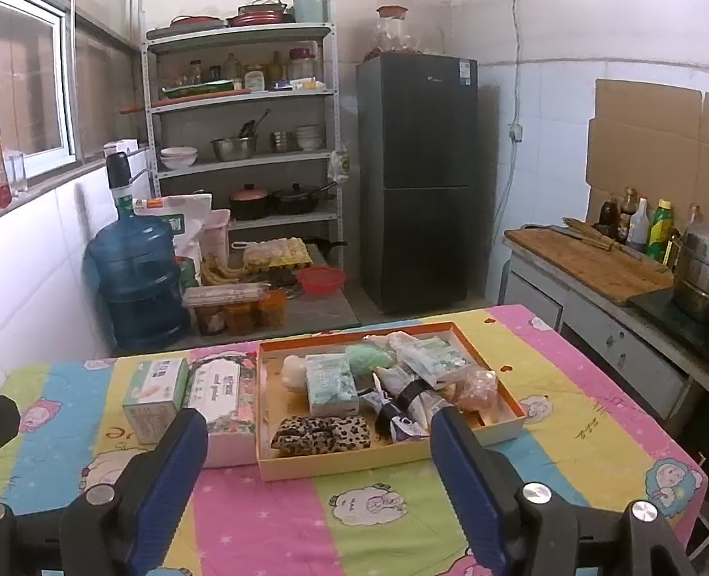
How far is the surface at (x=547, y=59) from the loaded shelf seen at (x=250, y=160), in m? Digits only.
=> 1.63
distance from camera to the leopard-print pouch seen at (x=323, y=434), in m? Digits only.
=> 0.40
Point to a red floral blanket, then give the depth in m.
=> Red floral blanket not visible.
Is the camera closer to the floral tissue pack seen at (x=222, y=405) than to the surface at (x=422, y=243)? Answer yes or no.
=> Yes.
